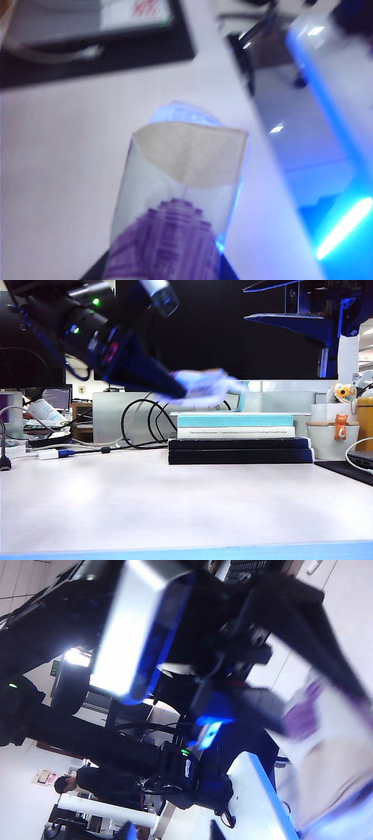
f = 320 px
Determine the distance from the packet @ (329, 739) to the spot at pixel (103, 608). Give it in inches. 8.4 inches
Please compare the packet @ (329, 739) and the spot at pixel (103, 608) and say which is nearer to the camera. the packet @ (329, 739)
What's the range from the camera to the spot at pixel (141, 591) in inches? 5.6 inches
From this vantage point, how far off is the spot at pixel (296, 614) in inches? 6.4 inches
